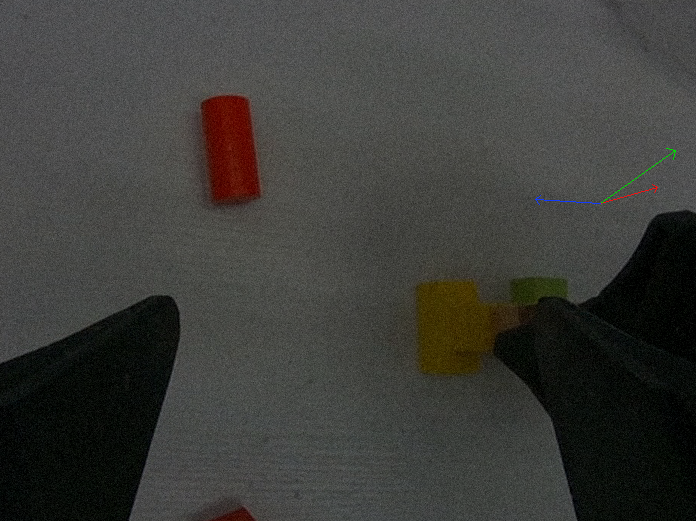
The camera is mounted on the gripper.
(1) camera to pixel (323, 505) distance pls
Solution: 31cm
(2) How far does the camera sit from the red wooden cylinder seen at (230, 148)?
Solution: 29cm
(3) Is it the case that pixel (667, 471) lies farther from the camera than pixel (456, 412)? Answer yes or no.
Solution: no
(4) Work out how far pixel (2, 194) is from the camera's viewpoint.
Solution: 27cm
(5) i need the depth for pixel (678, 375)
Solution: 9cm
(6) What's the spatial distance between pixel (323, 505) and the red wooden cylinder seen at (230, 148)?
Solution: 19cm
